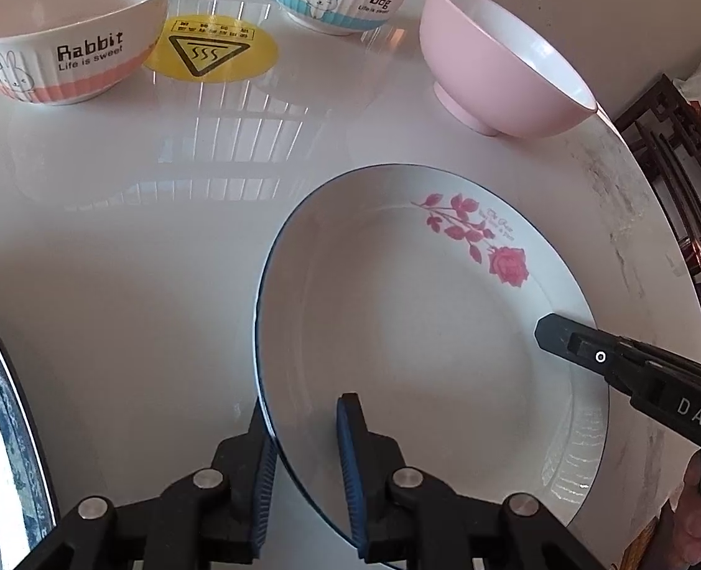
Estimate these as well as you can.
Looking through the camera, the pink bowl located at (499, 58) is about 183 mm away.
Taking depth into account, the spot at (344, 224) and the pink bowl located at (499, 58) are 145 mm apart.
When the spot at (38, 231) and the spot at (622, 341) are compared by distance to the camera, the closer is the spot at (38, 231).
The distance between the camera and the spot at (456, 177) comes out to 180 mm.
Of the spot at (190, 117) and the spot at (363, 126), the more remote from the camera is the spot at (363, 126).
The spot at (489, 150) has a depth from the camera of 269 mm.
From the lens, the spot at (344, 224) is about 156 mm away.
